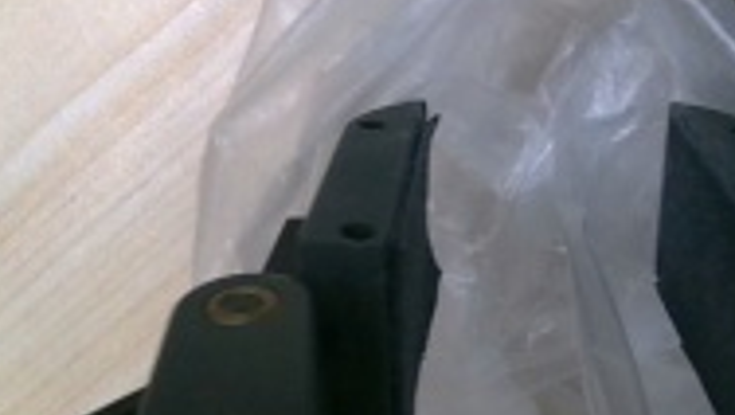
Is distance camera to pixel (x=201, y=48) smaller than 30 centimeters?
Yes
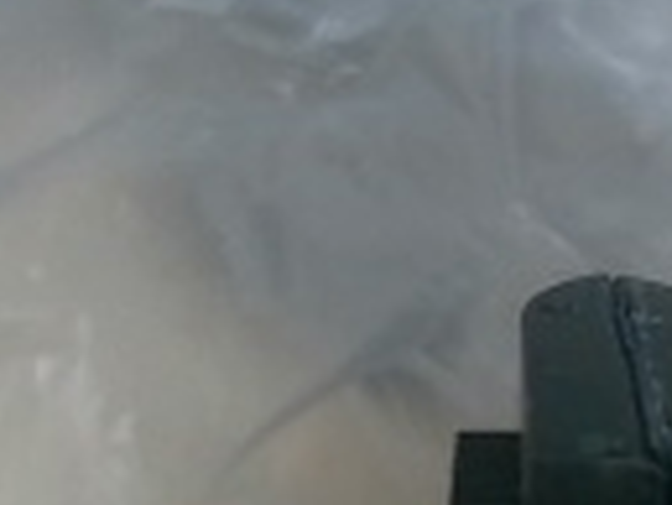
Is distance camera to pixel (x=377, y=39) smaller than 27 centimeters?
Yes
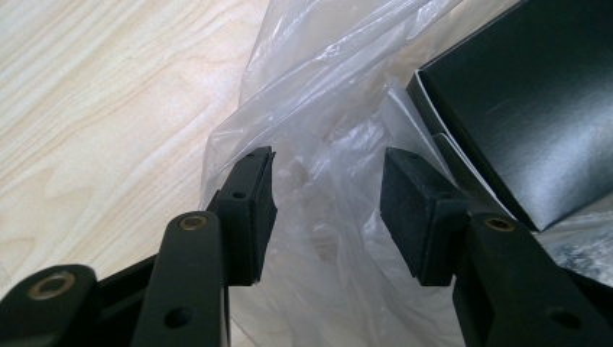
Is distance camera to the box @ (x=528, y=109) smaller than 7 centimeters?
No
